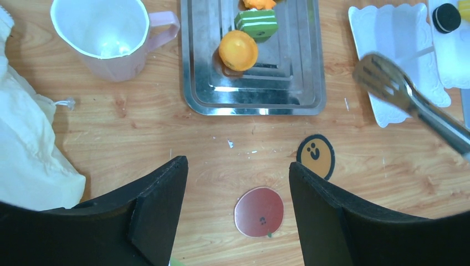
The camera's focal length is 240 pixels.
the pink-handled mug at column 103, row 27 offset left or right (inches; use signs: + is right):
-7.0
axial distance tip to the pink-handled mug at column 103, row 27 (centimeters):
21.5
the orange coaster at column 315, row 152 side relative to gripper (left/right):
right
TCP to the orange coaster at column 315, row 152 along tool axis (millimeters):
175
